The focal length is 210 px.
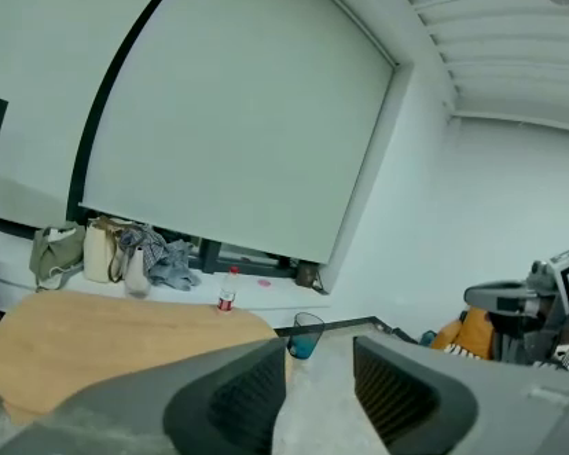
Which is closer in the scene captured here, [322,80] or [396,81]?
[322,80]

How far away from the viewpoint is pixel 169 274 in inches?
38.64

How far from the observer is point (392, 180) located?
5.070 ft

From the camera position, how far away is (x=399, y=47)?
122.4 centimetres

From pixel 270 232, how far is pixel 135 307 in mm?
898

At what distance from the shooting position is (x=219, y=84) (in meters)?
0.989

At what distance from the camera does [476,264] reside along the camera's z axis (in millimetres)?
1463

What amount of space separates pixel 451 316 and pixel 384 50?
8.380 ft

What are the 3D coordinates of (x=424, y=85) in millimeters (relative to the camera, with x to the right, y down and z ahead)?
(1232, -1319, 1417)

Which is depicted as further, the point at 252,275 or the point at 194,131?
the point at 252,275

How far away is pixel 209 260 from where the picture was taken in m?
1.280

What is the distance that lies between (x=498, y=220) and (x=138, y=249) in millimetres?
2677

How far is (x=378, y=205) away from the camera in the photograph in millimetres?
1546

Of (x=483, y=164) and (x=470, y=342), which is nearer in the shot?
(x=470, y=342)

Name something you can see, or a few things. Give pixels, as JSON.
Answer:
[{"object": "table", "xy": [103, 344]}]

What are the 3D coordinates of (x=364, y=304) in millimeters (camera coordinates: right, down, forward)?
(794, 780, 1897)

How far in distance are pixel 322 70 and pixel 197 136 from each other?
0.919 m

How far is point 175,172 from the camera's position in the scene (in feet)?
3.451
